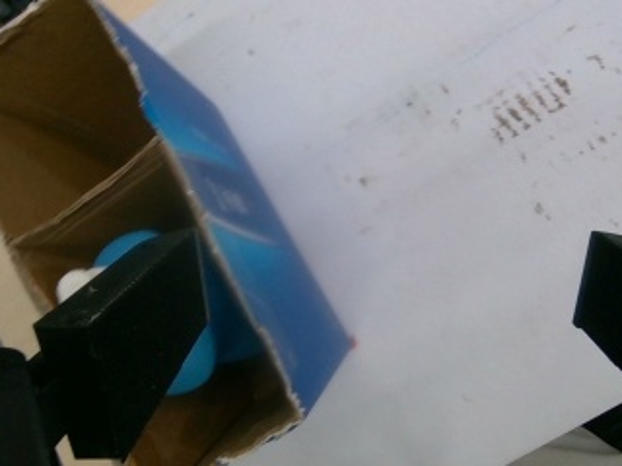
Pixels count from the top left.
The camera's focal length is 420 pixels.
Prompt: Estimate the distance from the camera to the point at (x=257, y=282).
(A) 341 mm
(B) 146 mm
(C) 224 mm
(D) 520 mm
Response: (C)

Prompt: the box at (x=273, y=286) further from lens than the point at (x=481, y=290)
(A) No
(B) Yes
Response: (A)

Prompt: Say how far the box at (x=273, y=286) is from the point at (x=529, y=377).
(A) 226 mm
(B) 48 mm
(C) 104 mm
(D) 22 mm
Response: (A)

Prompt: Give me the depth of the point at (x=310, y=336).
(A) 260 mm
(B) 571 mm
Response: (A)

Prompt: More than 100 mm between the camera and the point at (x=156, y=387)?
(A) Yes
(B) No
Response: (B)

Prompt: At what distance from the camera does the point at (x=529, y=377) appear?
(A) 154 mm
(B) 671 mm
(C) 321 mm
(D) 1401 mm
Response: (C)

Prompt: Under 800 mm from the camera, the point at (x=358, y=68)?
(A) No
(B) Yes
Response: (B)

